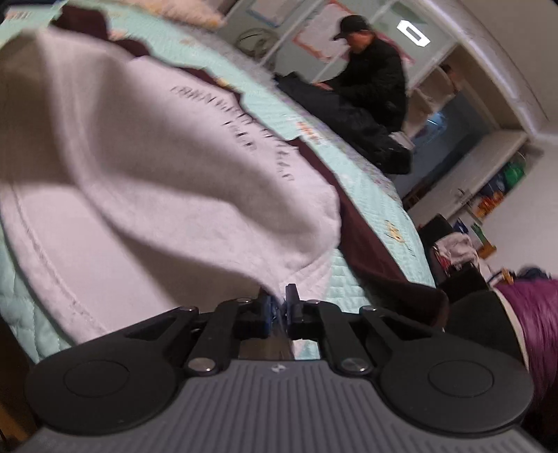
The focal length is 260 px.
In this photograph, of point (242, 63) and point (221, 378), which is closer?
point (221, 378)

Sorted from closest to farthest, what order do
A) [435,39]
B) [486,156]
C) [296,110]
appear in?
[296,110] < [435,39] < [486,156]

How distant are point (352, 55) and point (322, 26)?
1064 mm

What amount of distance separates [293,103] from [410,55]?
181.7cm

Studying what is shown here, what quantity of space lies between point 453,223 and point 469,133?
1543mm

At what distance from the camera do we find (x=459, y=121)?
2.704m

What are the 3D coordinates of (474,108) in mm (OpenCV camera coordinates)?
(2497, -1534, 2385)

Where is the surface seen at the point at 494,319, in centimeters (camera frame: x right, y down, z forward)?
(39.1, 16.7, 33.2)

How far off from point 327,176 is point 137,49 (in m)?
0.441

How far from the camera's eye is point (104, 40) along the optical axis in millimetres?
305

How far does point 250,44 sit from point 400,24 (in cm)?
154.1

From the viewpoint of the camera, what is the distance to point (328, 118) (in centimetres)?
122.3

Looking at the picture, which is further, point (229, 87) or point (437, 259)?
point (437, 259)

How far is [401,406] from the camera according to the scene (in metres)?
0.040

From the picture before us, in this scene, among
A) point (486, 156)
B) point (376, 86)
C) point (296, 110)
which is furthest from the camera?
point (486, 156)

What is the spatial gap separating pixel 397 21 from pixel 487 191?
1.957 meters

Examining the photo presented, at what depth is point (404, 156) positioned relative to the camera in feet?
4.505

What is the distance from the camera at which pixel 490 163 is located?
2047 mm

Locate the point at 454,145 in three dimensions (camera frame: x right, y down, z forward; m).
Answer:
(2.447, -1.147, 2.910)

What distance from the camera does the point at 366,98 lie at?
4.359 ft

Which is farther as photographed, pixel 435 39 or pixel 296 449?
pixel 435 39

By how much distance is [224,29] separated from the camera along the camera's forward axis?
2.155m

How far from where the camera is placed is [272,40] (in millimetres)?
2136
